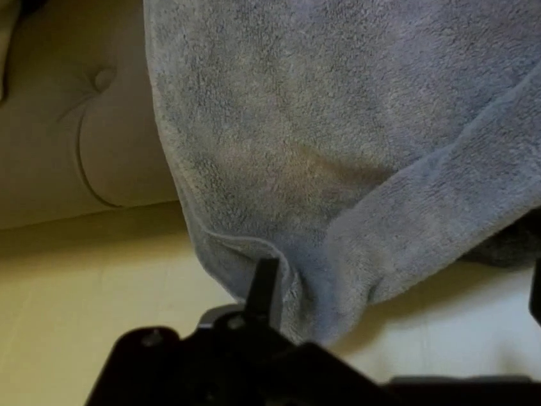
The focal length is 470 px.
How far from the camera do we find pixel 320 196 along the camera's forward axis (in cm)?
31.6

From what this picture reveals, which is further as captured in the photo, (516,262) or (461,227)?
(516,262)

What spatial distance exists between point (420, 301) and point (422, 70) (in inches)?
7.40

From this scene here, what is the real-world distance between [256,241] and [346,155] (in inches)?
3.19

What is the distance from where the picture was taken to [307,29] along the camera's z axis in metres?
0.30

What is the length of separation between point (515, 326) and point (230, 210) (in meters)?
0.23

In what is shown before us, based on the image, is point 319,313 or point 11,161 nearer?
point 319,313

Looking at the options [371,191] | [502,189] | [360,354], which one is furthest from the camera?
[360,354]

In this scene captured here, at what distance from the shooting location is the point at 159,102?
33.3 centimetres

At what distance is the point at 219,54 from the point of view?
12.55 inches

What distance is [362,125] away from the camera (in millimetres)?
286

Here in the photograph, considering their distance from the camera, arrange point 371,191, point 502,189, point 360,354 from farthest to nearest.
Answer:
1. point 360,354
2. point 371,191
3. point 502,189

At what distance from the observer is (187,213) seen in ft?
1.12

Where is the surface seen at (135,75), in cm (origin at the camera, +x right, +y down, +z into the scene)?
(-10.4, -9.9, 38.1)

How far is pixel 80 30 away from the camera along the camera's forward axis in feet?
1.38

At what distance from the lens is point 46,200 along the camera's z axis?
39.7cm

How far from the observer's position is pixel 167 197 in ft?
1.31

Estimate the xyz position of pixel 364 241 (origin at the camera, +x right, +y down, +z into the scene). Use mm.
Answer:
(58, 24, 286)

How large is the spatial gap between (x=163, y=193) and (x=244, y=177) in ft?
0.33

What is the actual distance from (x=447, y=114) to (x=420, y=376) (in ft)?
0.63

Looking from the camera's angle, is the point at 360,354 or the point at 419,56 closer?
the point at 419,56

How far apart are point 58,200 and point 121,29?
14.9 cm

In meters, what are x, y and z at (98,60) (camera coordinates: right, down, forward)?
(-0.140, -0.117, 0.409)
